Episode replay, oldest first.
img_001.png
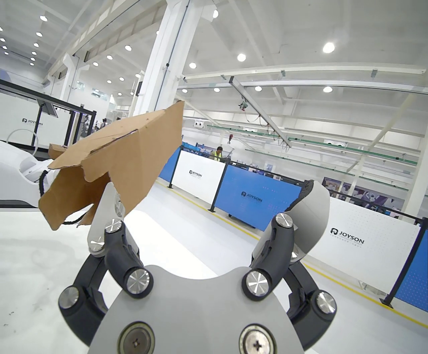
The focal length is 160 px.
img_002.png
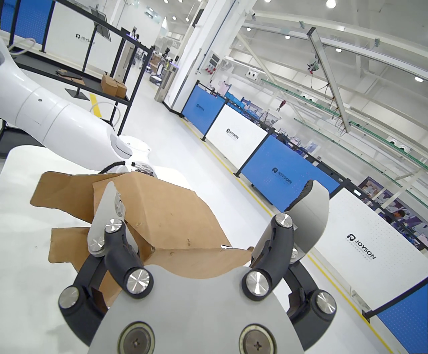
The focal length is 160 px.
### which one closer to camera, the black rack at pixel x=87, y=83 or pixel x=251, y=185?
The black rack at pixel x=87, y=83.

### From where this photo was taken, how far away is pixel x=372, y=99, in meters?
3.66m.

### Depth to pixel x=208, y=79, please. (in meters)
3.84m.

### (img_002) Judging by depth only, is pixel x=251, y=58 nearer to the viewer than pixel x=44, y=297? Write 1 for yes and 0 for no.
0

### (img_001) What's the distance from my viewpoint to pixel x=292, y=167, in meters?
4.97m.

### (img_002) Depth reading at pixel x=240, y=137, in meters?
2.97m.

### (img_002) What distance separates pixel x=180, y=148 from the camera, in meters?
2.60m.

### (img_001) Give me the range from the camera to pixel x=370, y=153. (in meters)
3.93m.

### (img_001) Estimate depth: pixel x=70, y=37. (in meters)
4.76m.

